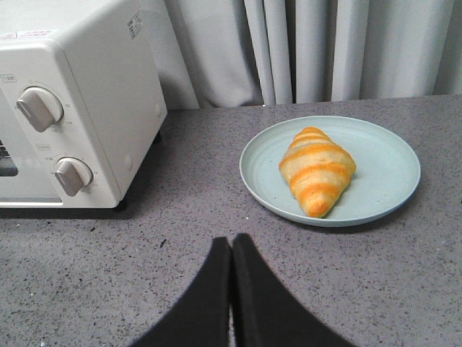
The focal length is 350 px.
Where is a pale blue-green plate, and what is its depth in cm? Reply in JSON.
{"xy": [387, 175], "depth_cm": 40.9}
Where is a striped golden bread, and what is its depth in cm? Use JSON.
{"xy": [316, 168], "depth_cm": 37.6}
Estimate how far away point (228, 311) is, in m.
0.073
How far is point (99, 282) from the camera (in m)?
0.344
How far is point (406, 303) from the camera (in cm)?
29.3
